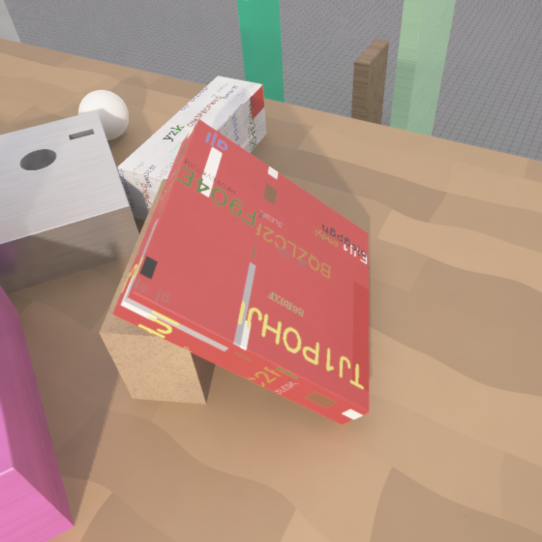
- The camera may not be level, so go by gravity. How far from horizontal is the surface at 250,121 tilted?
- approx. 90°
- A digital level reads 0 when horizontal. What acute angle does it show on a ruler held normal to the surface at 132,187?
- approx. 0°
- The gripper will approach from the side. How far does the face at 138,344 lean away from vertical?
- approx. 0°
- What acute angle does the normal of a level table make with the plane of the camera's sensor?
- approx. 47°
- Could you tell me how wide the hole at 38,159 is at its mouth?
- approx. 27 mm
